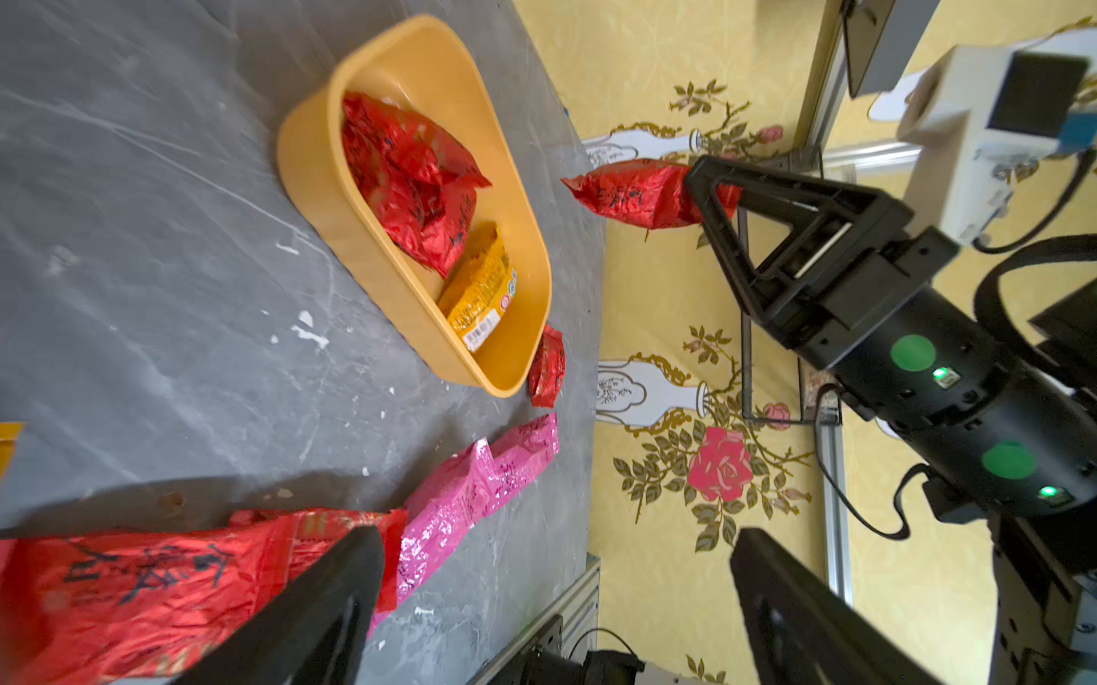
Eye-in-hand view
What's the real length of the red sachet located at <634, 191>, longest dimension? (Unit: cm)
It's about 6 cm long.

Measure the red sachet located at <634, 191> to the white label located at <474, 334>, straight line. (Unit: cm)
Roughly 20 cm.

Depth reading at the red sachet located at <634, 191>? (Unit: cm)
Roughly 20 cm from the viewpoint.

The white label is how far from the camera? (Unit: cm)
Maybe 35 cm.

